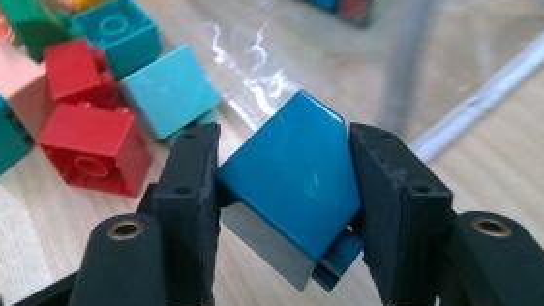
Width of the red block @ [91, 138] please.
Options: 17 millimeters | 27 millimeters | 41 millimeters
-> 41 millimeters
